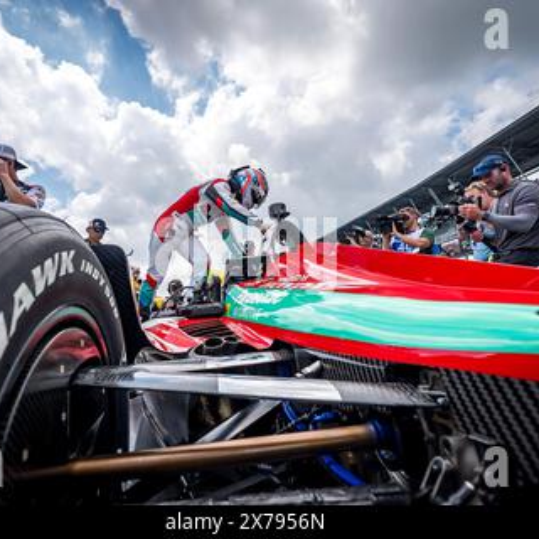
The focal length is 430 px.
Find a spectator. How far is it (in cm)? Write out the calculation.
Position in the image: (512, 214)
Opposite edges: (487, 155), (536, 265)
Size in pixels = sqrt((536 - 487)**2 + (265 - 155)**2) = 120 px
Actual size ~ 81.8 cm
Depth = focal length * actual size / size in pixels = 430 * 81.8 / 120 = 293.1 cm
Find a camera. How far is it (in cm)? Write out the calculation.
Position in the image: (455, 213)
Opposite edges: (430, 213), (482, 204)
Size in pixels = sqrt((482 - 430)**2 + (213 - 204)**2) = 53 px
Actual size ~ 35.5 cm
Depth = focal length * actual size / size in pixels = 430 * 35.5 / 53 = 288.0 cm
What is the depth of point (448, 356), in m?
1.04
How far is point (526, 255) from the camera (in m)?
2.90
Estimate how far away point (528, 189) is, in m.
2.96
